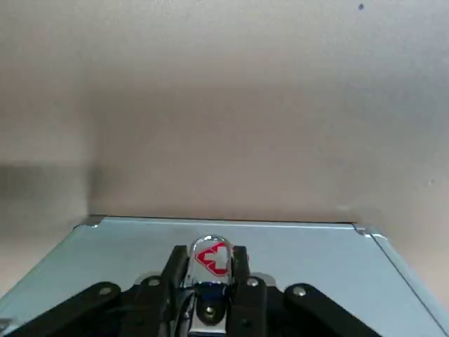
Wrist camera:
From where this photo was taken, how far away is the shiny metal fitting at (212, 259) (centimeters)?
16.9

